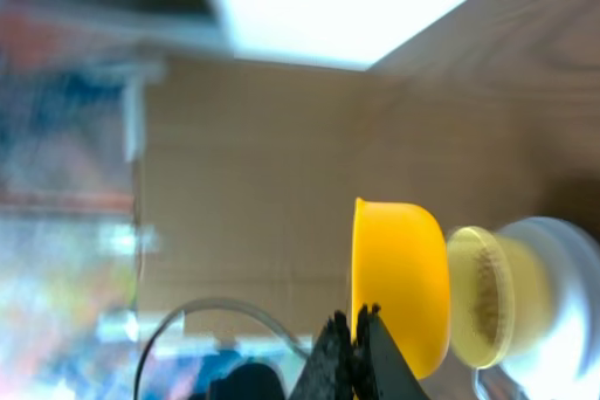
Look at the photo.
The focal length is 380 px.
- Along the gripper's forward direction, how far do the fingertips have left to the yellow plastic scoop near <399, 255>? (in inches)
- 1.0 in.
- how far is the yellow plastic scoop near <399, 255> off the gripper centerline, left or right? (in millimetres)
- 17 mm to the right.
